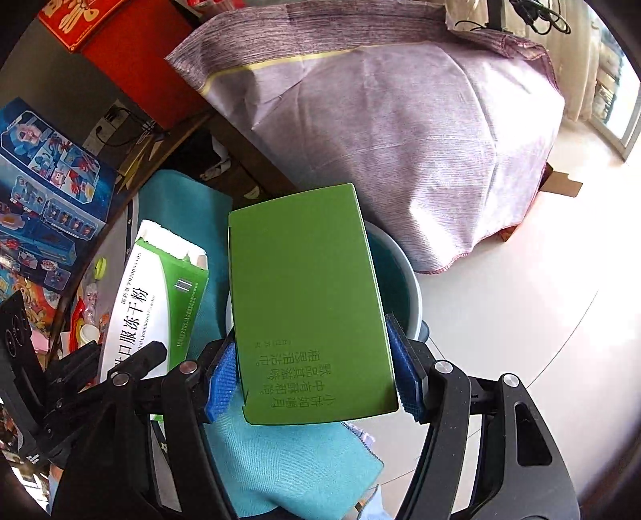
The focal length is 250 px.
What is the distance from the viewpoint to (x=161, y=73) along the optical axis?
1.091 ft

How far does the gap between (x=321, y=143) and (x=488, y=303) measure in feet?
1.93

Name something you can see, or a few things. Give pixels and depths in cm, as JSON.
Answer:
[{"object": "green box", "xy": [309, 304], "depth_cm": 9.3}]

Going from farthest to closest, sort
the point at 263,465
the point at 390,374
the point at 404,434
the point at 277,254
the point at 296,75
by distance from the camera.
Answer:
the point at 404,434 > the point at 296,75 > the point at 263,465 > the point at 277,254 > the point at 390,374

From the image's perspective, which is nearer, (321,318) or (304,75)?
(321,318)

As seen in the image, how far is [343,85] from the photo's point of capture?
29.1cm

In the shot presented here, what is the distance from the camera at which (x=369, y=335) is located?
8.6 cm

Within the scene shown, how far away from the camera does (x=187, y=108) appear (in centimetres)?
42.6

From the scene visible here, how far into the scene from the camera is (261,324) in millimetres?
94

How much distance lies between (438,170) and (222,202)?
47.0 cm

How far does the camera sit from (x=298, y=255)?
0.10 m

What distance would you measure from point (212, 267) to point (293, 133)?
0.824 ft

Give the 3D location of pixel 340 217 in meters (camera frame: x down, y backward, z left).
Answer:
(-0.016, -0.102, -0.010)

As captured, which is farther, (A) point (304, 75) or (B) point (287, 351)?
(A) point (304, 75)

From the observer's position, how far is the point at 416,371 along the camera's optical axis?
0.07m

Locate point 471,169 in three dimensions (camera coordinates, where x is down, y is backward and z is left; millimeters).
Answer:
(-98, -223, -173)

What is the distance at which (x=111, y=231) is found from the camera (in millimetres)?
457

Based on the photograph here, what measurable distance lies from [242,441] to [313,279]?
220mm
